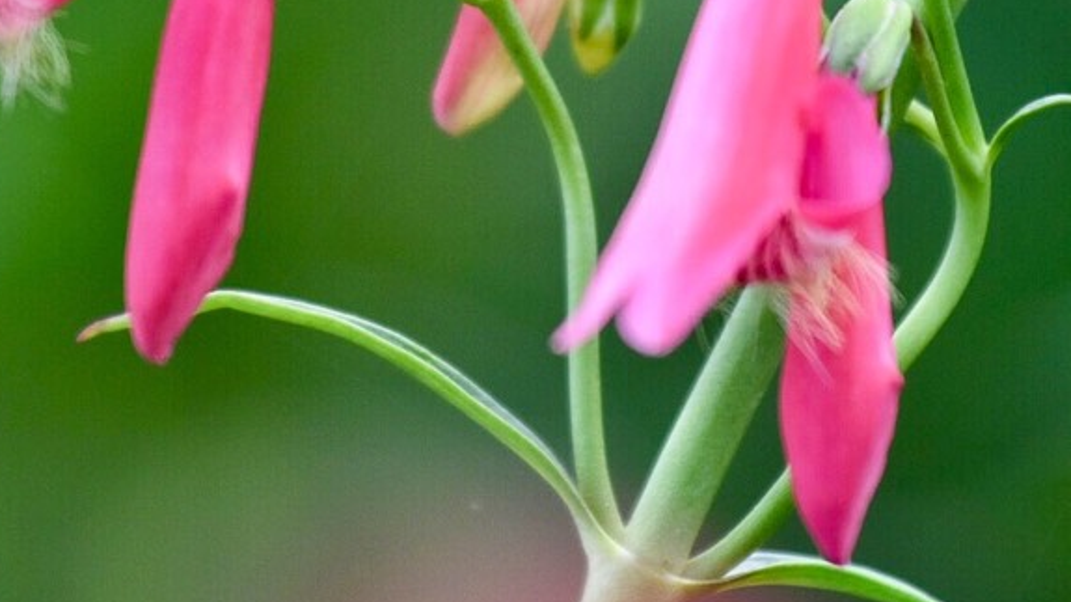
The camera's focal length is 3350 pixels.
**Question:** How much distance lies between the green flower stem at (529, 73) and the green leaf at (412, 368), point to point? (in mm) Format: JSON
**Answer:** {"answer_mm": 16}

